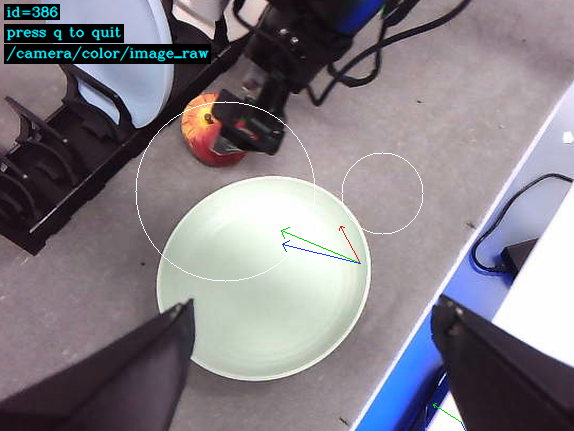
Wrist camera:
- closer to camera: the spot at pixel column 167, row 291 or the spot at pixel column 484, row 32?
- the spot at pixel column 167, row 291
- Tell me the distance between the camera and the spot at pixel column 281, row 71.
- around 37.5cm
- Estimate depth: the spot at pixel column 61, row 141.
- around 52.1cm
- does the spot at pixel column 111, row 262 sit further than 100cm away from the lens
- nope
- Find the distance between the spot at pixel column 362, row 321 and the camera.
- around 43.9cm
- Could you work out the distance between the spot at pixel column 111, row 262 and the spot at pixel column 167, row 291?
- around 8.5cm
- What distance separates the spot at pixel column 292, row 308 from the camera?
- around 44.9cm
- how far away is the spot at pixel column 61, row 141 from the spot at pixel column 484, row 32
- around 49.9cm
